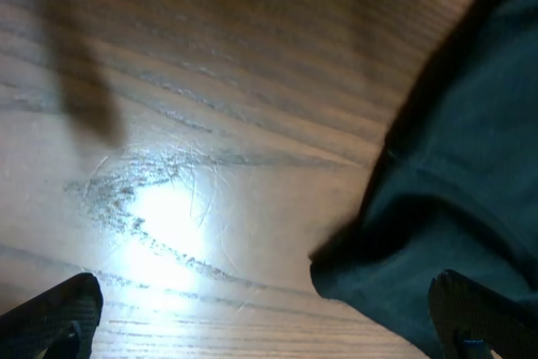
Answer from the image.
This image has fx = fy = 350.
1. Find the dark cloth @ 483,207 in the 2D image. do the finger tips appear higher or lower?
lower
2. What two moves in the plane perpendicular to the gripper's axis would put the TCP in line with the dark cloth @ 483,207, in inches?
right 4.6 inches and down 1.1 inches
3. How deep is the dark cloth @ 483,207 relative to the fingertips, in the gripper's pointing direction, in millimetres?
86 millimetres
